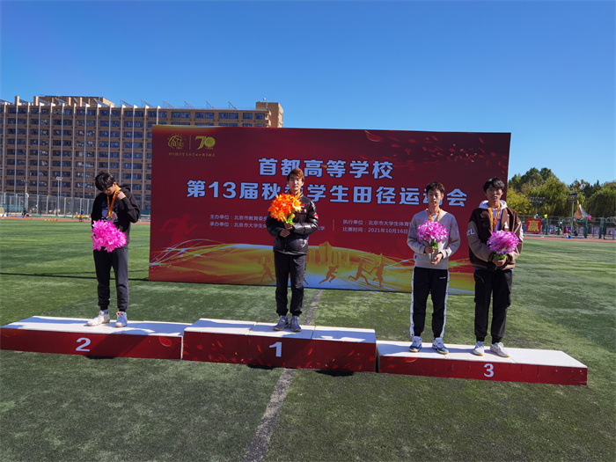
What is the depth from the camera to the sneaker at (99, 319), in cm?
546.3
